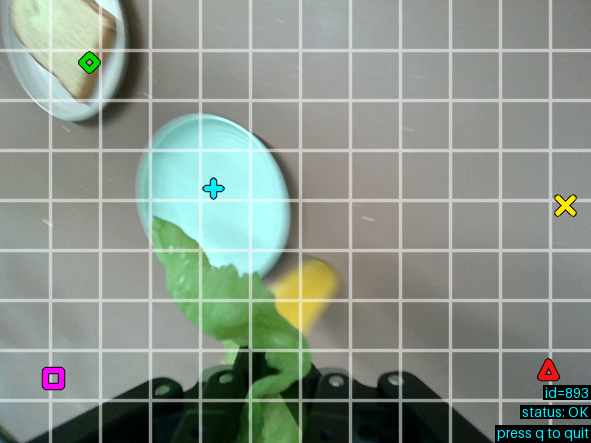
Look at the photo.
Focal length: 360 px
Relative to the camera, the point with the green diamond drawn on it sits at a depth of 17.0 inches.
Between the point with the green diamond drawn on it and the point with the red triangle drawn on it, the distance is 23.6 inches.
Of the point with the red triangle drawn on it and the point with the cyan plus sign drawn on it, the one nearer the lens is the point with the red triangle drawn on it.
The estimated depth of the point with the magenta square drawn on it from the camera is 25.1 inches.
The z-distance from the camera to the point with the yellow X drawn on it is 11.8 inches.
